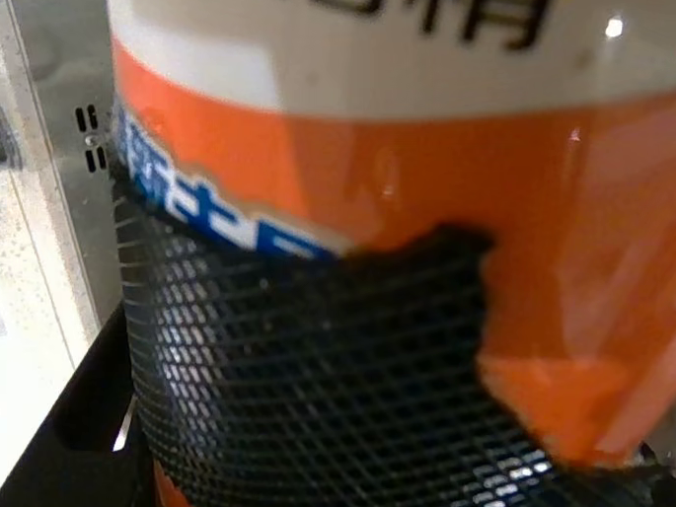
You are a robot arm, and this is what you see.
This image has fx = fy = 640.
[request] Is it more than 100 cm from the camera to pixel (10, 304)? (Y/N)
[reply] N
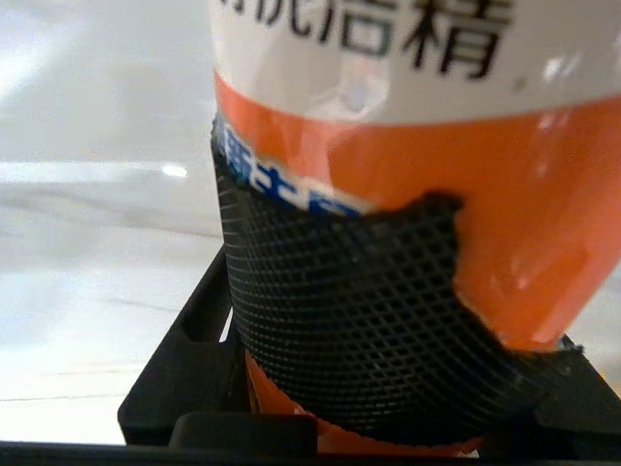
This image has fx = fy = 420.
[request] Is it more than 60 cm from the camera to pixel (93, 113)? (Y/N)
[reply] N
